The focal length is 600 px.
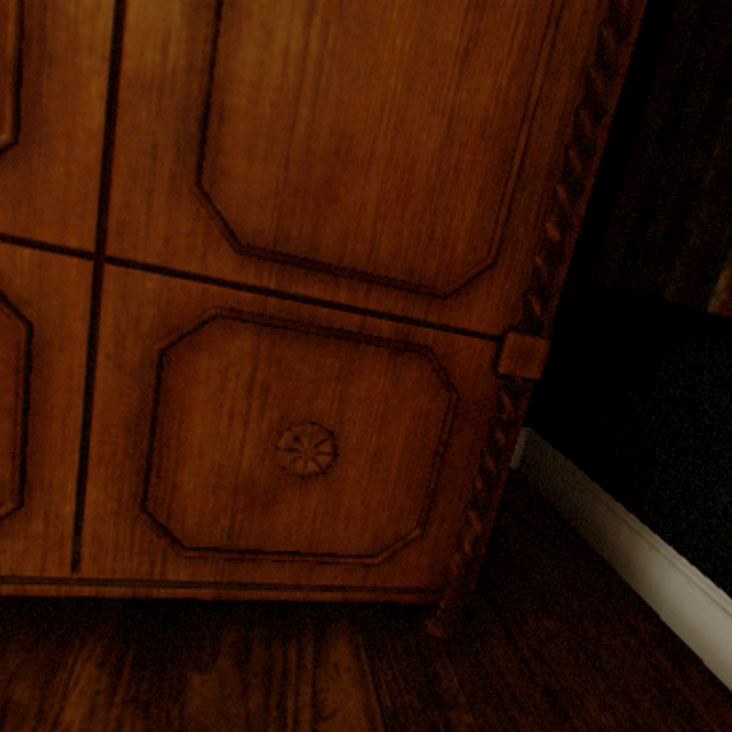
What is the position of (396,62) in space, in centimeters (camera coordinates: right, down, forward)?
(5, -42, 88)

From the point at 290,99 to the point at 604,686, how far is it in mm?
1136

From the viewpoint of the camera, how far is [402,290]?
95 centimetres

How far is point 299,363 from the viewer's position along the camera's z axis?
97cm

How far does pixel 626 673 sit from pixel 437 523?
510mm

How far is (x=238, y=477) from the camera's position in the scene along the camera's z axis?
1.00 m

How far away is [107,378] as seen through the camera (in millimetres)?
927

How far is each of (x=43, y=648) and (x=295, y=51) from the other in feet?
3.10

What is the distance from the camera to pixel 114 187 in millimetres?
867

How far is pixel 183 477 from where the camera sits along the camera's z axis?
3.23 ft

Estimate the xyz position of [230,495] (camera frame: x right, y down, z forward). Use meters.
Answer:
(-0.21, 0.22, 1.00)

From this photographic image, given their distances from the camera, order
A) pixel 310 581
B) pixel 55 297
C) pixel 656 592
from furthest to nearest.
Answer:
pixel 656 592
pixel 310 581
pixel 55 297

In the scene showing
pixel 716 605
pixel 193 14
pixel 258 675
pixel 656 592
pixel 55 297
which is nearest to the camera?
pixel 193 14

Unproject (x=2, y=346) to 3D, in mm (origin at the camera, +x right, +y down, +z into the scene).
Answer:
(-476, -19, 895)

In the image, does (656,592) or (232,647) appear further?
(656,592)

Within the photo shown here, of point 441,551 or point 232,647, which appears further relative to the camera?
point 441,551

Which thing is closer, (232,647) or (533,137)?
(533,137)

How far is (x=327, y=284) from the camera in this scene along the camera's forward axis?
94 cm

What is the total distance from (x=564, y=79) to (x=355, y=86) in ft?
1.05

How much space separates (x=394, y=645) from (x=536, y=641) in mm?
311

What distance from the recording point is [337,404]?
993 mm

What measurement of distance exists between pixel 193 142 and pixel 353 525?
0.64 m

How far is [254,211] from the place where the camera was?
2.95 ft
